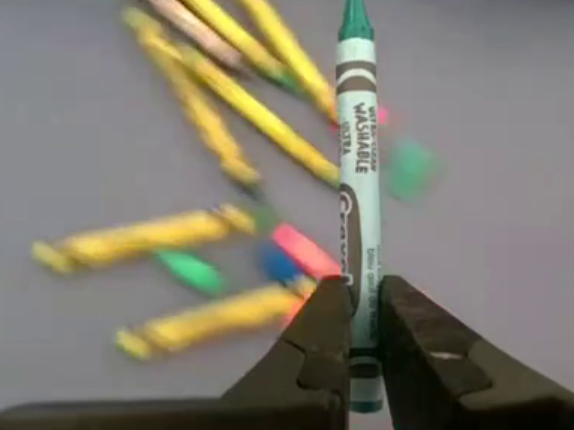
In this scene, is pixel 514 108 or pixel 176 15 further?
pixel 514 108

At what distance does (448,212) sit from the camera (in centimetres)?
22.2

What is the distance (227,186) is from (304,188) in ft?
0.109

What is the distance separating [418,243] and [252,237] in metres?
0.075

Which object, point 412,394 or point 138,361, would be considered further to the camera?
point 138,361

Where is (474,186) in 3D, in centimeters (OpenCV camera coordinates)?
(8.9, -1.3, 22.6)

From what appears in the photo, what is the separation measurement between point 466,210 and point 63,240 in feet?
0.569

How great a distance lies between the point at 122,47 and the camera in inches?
8.20

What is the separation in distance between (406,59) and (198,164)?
10.9 cm

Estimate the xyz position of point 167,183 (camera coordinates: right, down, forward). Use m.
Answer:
(-0.049, -0.013, 0.203)

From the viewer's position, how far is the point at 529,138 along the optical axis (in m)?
0.234

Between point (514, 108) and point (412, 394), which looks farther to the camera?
point (514, 108)

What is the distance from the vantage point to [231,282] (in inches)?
7.94

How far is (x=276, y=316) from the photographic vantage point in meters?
0.201

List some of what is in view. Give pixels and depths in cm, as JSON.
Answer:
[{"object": "loose crayons", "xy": [212, 78], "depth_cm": 20.5}, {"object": "teal-green crayon", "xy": [357, 152], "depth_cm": 9.7}]

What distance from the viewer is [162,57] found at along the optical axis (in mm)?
204

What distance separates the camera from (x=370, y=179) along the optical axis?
3.81 inches

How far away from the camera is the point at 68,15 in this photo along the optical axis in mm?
206
